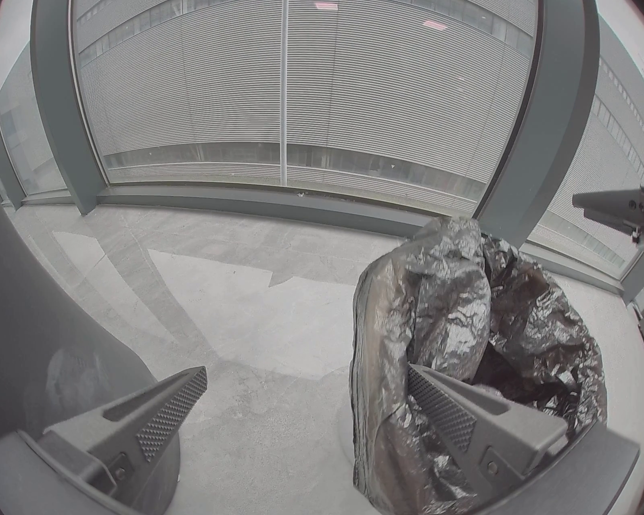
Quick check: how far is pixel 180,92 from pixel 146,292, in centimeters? approx 54.4 centimeters
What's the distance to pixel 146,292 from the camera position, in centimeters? Roughly 34.4 centimeters.
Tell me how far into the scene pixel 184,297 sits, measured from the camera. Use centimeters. It's roughly 35.4 centimeters from the lens.
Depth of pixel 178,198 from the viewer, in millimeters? Approximately 544 millimeters.
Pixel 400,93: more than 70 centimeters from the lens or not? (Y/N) N.
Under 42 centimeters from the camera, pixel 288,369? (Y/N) Y.
